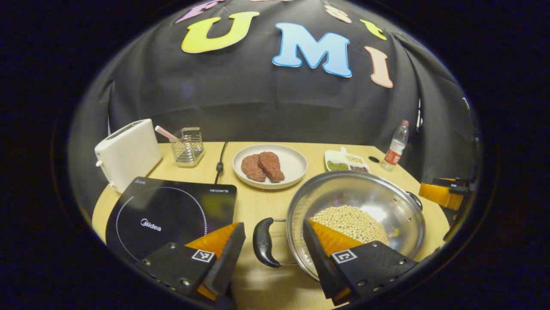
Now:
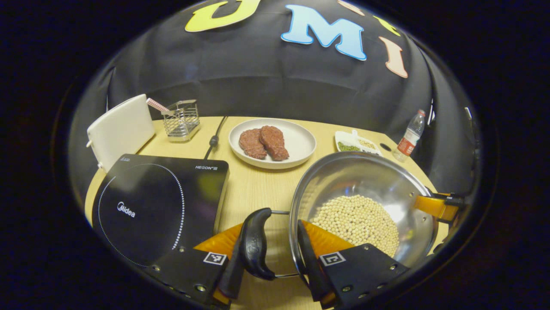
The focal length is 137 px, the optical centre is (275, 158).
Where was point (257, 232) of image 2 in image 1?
[265, 235]
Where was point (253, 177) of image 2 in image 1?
[256, 196]
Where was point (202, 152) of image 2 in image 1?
[210, 177]
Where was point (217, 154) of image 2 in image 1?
[223, 178]
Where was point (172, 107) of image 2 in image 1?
[178, 134]
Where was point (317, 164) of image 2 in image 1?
[309, 182]
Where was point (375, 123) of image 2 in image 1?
[363, 137]
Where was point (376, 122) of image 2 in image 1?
[364, 136]
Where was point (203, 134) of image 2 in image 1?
[208, 159]
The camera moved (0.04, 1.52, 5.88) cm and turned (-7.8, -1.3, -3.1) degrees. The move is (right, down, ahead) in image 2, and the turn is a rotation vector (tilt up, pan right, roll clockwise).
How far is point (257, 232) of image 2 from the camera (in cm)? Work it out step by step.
Match in image 1: (265, 235)
Lens distortion: too large to triangulate
Depth ≈ 10.2 cm
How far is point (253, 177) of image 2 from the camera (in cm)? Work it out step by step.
Match in image 1: (256, 196)
Lens distortion: too large to triangulate
Depth ≈ 26.0 cm
